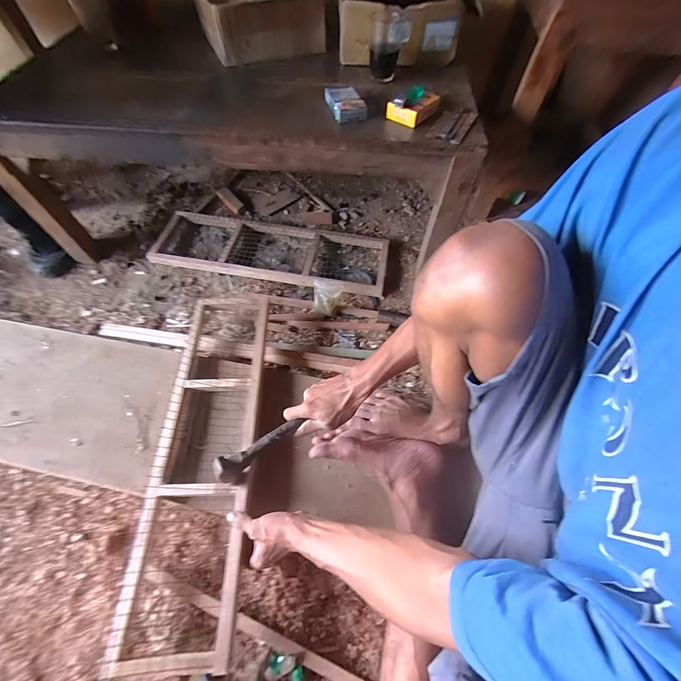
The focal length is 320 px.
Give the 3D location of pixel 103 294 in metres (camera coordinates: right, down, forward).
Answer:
(-0.620, -0.119, 0.838)

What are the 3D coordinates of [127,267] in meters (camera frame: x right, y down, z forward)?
(-0.592, -0.203, 0.891)

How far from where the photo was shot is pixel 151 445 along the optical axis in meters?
0.597

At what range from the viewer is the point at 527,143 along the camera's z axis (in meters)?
0.943

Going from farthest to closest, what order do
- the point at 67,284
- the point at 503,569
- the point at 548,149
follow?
the point at 548,149, the point at 67,284, the point at 503,569

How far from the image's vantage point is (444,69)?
0.721 metres

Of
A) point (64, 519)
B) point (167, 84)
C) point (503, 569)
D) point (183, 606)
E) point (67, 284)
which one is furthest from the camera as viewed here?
point (67, 284)

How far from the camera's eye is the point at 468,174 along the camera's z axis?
0.575 metres

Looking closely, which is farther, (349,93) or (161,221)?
(161,221)

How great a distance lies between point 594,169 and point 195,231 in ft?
3.144

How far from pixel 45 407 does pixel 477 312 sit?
0.808 metres

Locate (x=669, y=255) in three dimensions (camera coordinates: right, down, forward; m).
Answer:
(0.201, -0.052, 0.196)

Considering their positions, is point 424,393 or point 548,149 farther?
point 548,149

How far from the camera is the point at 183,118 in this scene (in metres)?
0.575

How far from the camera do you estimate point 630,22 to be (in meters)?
0.572

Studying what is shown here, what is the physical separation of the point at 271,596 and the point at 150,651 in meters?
0.175

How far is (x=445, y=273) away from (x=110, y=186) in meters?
1.234

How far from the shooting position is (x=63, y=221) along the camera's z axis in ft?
2.578

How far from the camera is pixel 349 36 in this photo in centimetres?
64.5

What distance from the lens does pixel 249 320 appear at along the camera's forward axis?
78.6cm

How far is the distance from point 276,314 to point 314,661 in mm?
636

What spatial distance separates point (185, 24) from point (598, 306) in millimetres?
1184

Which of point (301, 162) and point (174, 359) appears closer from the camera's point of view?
point (301, 162)
